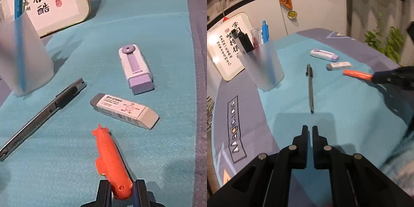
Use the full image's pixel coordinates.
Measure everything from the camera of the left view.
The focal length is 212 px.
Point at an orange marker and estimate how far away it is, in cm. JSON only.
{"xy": [110, 159], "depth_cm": 14.2}
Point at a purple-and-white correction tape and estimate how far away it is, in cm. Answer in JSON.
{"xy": [135, 65], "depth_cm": 20.5}
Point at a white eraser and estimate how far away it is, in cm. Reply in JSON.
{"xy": [124, 111], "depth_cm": 17.5}
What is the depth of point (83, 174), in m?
0.157
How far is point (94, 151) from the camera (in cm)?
16.9
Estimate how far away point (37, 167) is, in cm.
17.5
